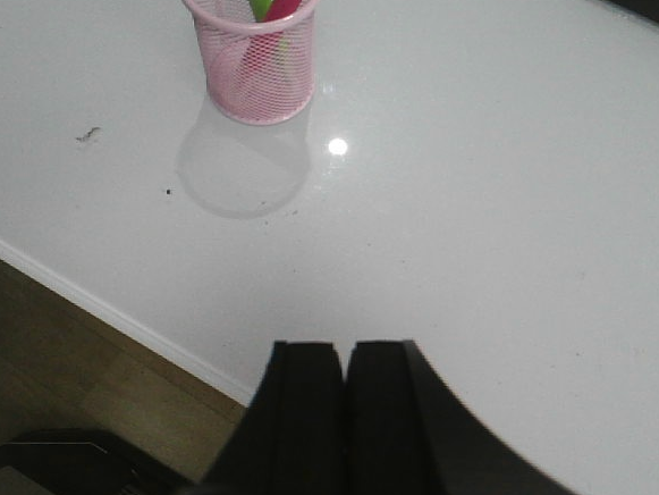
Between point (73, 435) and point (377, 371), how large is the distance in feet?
3.619

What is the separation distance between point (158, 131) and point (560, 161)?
0.296m

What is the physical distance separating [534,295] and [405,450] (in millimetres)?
310

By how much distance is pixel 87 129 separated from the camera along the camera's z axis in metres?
0.404

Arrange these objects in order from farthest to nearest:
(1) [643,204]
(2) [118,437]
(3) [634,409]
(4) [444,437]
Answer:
(2) [118,437]
(1) [643,204]
(3) [634,409]
(4) [444,437]

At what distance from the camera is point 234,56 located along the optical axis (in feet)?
1.143

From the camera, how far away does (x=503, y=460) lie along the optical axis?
79mm

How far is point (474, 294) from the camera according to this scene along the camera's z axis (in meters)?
0.368

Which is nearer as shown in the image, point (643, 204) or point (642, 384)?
point (642, 384)

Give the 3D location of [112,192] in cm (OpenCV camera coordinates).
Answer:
(-14.8, -3.8, 38.6)

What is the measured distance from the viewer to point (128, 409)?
1069 millimetres

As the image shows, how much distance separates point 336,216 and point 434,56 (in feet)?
0.542

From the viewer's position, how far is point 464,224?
38.8 centimetres

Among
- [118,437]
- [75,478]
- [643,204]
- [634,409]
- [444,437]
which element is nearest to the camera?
[444,437]

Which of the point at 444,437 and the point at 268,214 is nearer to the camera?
the point at 444,437

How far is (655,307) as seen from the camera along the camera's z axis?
14.59 inches

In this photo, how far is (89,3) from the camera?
0.450 meters

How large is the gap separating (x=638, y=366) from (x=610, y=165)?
148mm

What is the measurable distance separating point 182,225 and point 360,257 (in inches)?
4.81

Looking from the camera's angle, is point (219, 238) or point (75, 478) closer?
point (219, 238)

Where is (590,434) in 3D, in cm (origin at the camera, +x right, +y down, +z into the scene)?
(15.5, 11.1, 33.7)

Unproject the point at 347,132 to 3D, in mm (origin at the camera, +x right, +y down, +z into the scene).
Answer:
(14, -86, 414)

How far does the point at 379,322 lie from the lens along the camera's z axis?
35.8cm
